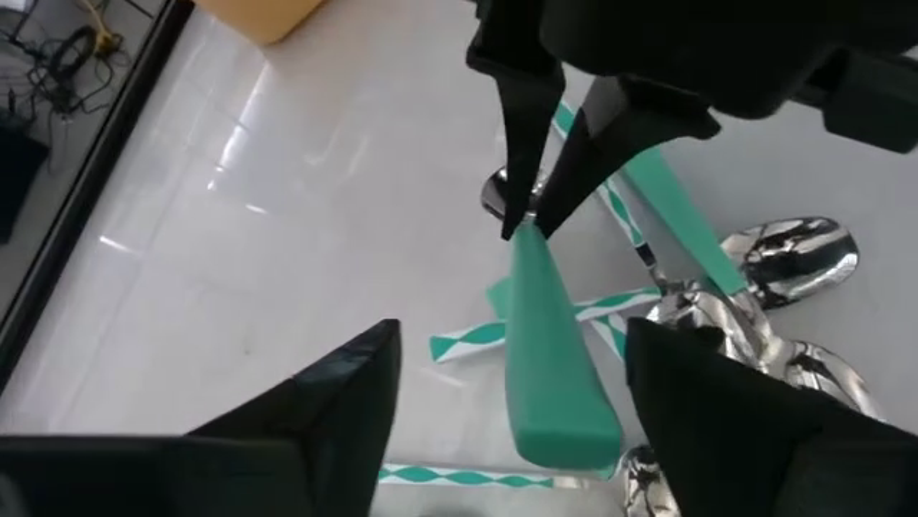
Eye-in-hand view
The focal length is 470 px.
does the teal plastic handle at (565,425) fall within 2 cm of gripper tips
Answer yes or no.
no
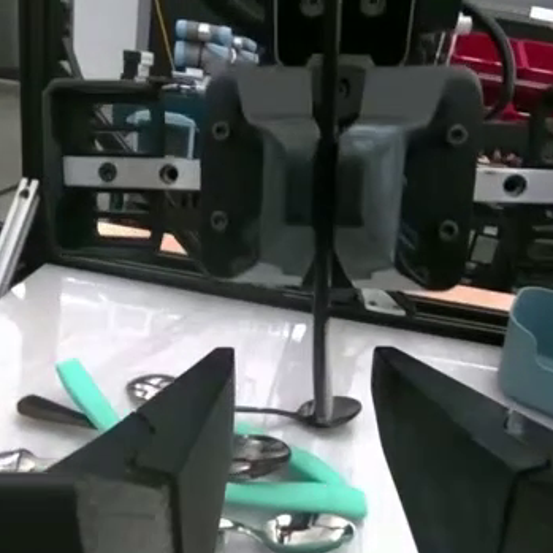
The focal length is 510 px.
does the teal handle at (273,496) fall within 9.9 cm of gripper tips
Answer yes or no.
no
